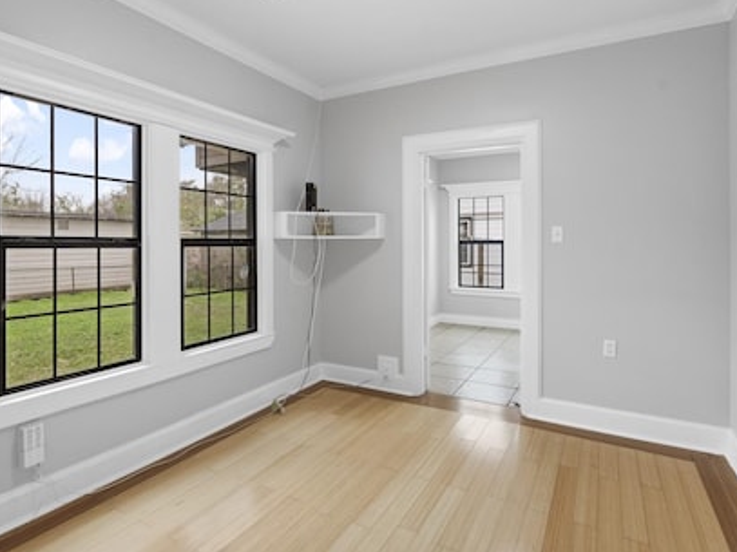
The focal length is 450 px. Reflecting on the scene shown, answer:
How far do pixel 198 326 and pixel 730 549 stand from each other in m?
3.01

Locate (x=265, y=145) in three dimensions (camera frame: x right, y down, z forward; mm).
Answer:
(-818, -1034, 3433)

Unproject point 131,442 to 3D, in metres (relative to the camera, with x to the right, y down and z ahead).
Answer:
(-1.35, 0.93, 2.58)

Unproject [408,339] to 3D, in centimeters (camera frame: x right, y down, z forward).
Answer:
(33, 53, 388)

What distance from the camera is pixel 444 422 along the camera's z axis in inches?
131

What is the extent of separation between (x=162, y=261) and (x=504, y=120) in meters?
2.60

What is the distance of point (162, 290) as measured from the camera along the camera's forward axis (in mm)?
2694

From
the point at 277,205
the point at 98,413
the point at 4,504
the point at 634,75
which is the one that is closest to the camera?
the point at 4,504

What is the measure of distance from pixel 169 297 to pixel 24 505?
3.87 feet

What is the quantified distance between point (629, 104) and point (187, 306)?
3239 mm

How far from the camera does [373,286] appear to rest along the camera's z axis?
4005 mm

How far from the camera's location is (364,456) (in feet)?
9.21

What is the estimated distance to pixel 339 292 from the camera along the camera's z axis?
4.15 meters

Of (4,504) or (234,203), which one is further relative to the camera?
(234,203)

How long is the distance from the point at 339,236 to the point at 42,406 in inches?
95.3

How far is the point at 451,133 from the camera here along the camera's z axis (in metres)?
3.53

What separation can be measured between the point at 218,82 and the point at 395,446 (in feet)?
8.95

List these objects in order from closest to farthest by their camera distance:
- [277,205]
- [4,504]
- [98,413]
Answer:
[4,504] → [98,413] → [277,205]

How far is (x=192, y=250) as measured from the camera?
3.02m

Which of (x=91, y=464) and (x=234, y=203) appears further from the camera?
(x=234, y=203)

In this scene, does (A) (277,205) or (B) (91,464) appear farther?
(A) (277,205)

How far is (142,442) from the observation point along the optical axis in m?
2.63

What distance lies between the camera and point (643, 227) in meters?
2.95
